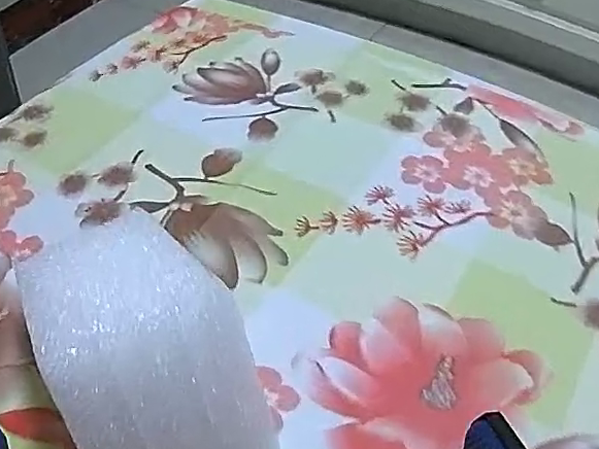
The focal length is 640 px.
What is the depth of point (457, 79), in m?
0.324
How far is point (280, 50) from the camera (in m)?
0.344
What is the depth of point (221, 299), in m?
0.162
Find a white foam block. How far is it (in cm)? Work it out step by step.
Pixel: (147, 377)
Opposite edges: (56, 408), (241, 319)
Apparent span = sqrt((241 - 56)^2 + (408 - 319)^2) = 205 px
Real span: about 5.2 cm
Depth = focal length * real span / apparent span = 640 * 5.2 / 205 = 16.2 cm
